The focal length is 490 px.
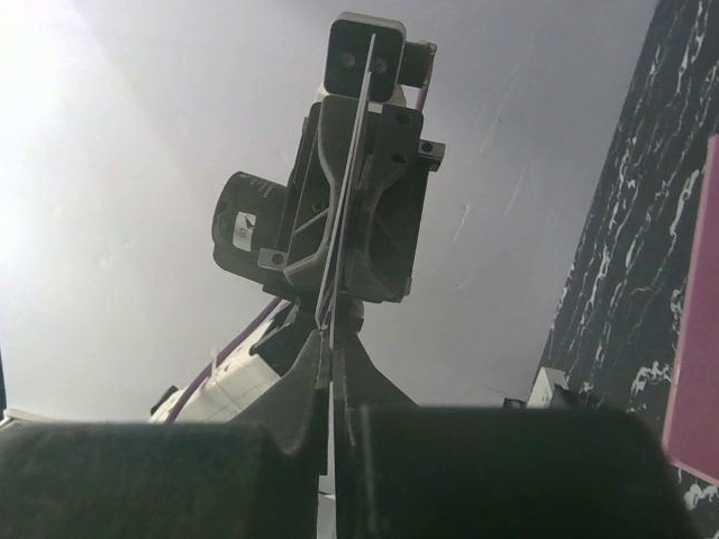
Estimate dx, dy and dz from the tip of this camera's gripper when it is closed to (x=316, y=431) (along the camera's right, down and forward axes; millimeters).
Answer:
(2, 3, -79)

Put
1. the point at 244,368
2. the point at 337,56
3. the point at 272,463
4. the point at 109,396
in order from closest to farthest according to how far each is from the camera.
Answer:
1. the point at 272,463
2. the point at 337,56
3. the point at 244,368
4. the point at 109,396

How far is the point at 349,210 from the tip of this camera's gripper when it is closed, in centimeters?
5.4

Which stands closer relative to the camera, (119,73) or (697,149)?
(697,149)

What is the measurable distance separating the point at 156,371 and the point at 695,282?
85.0 centimetres

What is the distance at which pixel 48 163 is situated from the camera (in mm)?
771

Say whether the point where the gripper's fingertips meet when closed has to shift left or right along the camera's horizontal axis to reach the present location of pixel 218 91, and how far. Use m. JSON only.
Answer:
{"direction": "left", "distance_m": 0.193}

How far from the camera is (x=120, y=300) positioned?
0.834 m

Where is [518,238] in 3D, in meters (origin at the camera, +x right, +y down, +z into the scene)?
(0.219, -0.043, 0.683)

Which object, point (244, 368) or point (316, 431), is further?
point (244, 368)

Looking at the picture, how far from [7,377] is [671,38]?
1199 millimetres

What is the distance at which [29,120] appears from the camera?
29.66 inches

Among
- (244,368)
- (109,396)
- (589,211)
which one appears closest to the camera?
(244,368)

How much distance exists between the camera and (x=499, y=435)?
0.033 m

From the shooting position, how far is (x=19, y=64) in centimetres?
72.5

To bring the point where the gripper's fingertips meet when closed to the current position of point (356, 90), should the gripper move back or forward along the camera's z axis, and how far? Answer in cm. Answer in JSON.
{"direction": "forward", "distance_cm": 13.3}

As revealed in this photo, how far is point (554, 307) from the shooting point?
70.6 cm

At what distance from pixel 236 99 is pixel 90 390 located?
63.3cm

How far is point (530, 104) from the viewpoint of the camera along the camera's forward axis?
0.623 metres

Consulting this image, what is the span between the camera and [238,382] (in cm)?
38.7

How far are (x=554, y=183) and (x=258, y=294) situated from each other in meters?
0.464

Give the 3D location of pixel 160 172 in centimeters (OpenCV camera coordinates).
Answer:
(-30.9, -15.0, 74.1)

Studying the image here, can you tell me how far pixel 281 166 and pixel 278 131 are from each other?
49 millimetres

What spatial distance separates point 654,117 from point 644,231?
0.387 ft

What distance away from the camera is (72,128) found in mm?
744

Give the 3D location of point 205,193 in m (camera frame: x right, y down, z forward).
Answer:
(-0.237, -0.116, 0.739)

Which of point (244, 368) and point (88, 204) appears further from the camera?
point (88, 204)
